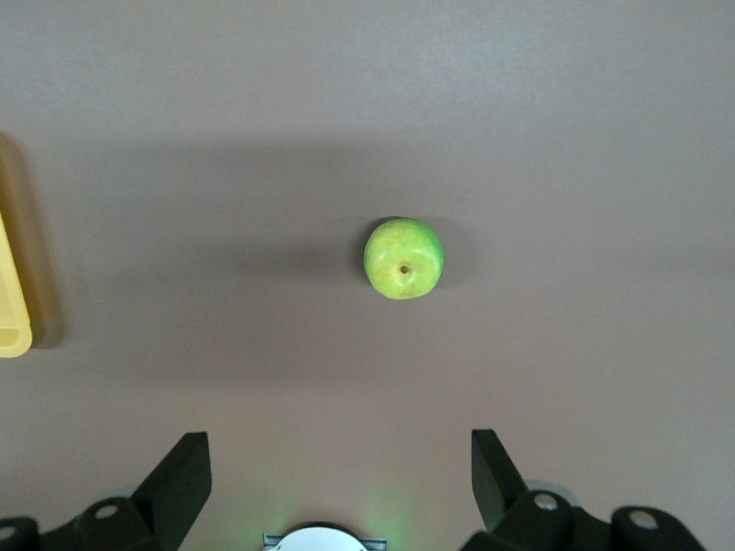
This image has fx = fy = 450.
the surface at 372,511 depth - 64.9 centimetres
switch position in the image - can't see any switch
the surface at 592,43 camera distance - 41.3 centimetres
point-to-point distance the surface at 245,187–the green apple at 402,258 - 18.8 centimetres
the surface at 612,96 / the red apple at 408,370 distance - red apple not visible
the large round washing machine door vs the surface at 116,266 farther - can't see any large round washing machine door
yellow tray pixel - 13,299
